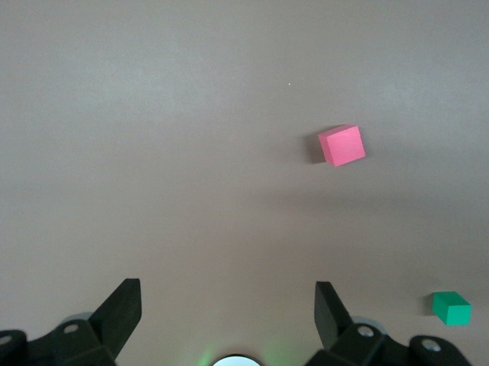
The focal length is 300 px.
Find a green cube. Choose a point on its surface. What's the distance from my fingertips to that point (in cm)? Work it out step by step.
Where the fingertips would meet: at (228, 298), depth ≈ 16.4 cm
Green cube: at (452, 309), depth ≈ 63.1 cm
Forward = object depth − fingertip depth = 63.1 − 16.4 = 46.7 cm
Right of the fingertips ≈ 45.3 cm
Down from the fingertips ≈ 20.3 cm
Straight-line distance = √(forward² + right² + down²) = √(46.7² + 45.3² + 20.3²) = 68.2 cm
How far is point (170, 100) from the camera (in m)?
0.574
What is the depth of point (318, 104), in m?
0.577
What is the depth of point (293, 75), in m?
0.565
